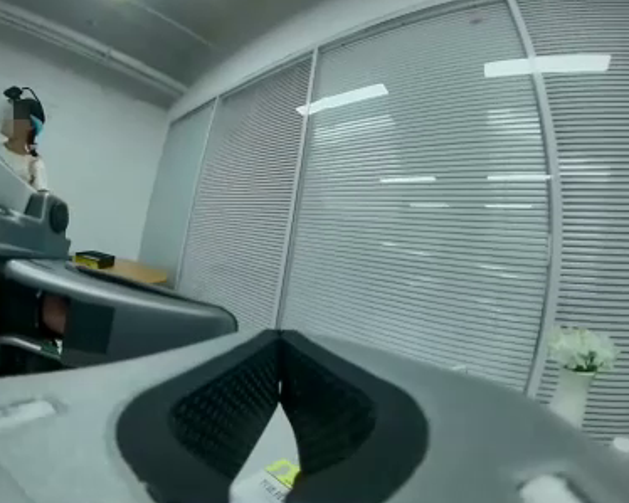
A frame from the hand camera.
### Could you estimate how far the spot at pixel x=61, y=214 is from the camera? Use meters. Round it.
Approximately 0.10 meters.

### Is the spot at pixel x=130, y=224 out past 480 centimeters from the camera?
No.

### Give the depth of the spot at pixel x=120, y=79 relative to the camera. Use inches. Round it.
Approximately 82 inches.

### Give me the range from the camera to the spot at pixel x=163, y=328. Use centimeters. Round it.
Approximately 9 centimeters.

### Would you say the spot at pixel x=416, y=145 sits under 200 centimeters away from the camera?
Yes.

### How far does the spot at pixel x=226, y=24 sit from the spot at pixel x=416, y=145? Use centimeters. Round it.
Approximately 290 centimeters.

